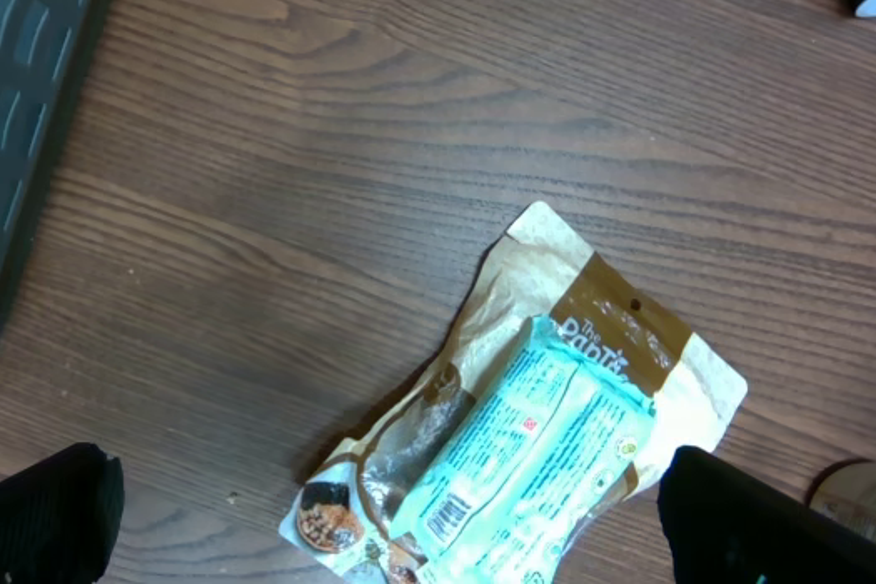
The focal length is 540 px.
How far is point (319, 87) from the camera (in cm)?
29.4
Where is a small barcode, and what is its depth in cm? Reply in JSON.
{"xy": [446, 519], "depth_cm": 25.6}
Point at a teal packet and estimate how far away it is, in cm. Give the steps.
Pixel: (543, 448)
Edges: (457, 431), (584, 517)
Span in the image = √((584 - 457)² + (517 - 431)²) = 153 px
Real span ≈ 6.9 cm
Distance = focal length × real span / span in the image = 540 × 6.9 / 153 = 24.4 cm
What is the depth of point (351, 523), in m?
0.28
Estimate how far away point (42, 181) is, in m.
0.28
